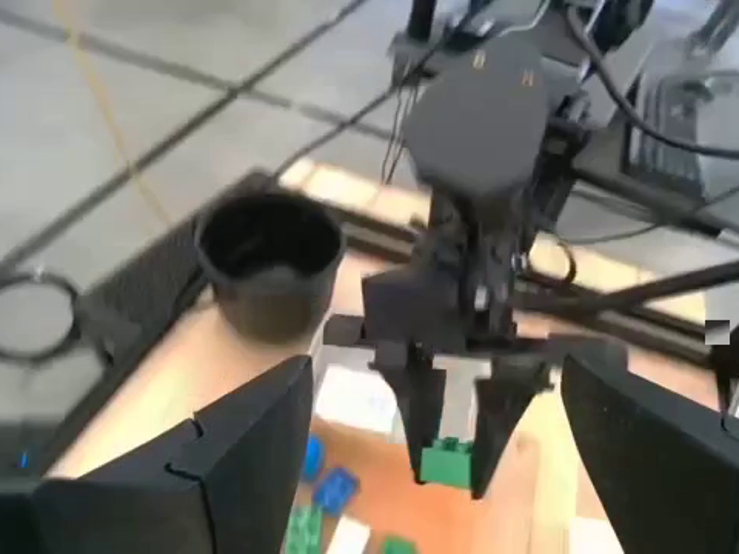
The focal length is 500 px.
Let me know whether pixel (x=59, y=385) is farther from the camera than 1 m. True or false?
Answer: true
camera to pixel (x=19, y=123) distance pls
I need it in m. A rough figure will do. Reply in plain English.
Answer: In camera coordinates, pixel (x=19, y=123) has a depth of 2.4 m.
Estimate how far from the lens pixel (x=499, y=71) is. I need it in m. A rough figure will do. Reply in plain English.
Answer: From the lens, pixel (x=499, y=71) is about 0.2 m away.
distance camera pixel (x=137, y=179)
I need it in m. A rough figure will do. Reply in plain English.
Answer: Pixel (x=137, y=179) sits 2.2 m from the camera.
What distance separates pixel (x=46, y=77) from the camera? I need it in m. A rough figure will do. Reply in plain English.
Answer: Pixel (x=46, y=77) appears at a camera distance of 2.7 m.
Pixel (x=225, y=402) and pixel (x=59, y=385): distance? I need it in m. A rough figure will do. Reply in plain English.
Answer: Measured point to point, pixel (x=225, y=402) and pixel (x=59, y=385) are 1.7 m apart.
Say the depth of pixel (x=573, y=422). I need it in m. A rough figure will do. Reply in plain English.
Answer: In this image, the depth of pixel (x=573, y=422) is roughly 0.1 m.
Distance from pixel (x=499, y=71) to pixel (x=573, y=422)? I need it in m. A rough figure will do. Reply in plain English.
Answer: The vector from pixel (x=573, y=422) to pixel (x=499, y=71) has a length of 0.2 m.
